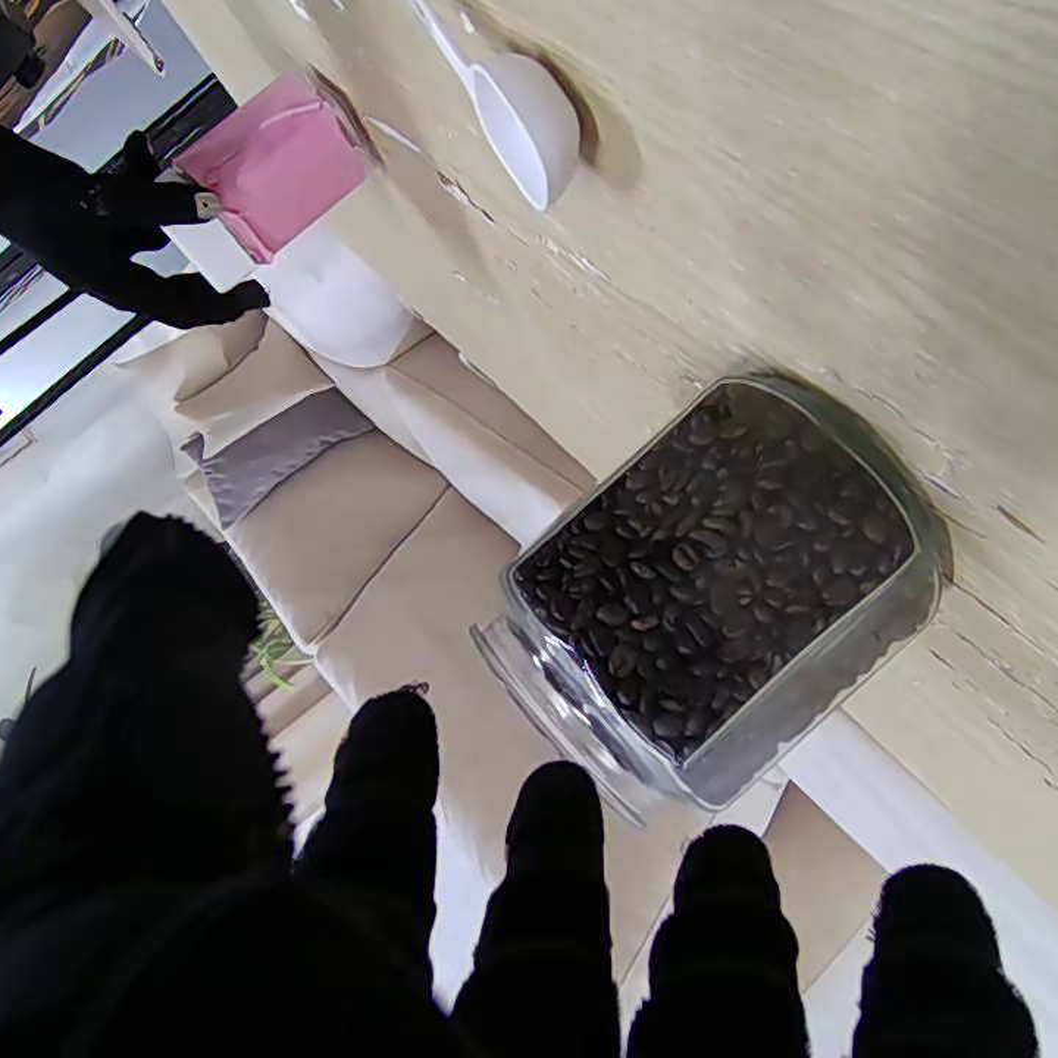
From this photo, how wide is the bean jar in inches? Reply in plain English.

About 5.7 inches, judging by the image.

